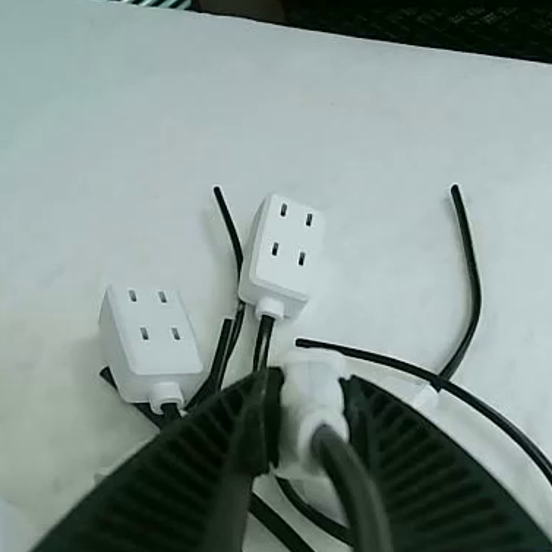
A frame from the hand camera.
In reality, the white plug at pixel <150, 344> is 33 mm wide.
The camera sees the white plug at pixel <150, 344> at a depth of 235 mm.
